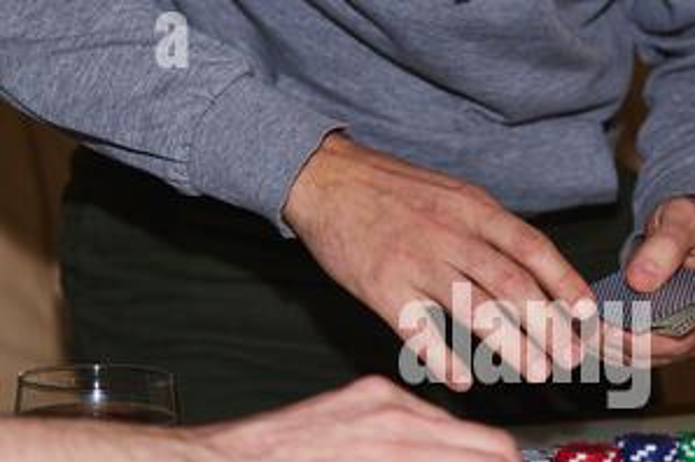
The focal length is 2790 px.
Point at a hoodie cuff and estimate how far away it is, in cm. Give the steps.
Location: (255, 148)
Edges: (215, 197), (295, 99)
Apparent span = √((295 − 215)² + (197 − 99)²) = 127 px
Real span ≈ 6.7 cm
Depth = focal length × real span / apparent span = 2790 × 6.7 / 127 = 147.2 cm
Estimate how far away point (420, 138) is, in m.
1.67
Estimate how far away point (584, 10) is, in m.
1.74
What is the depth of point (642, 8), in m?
1.83
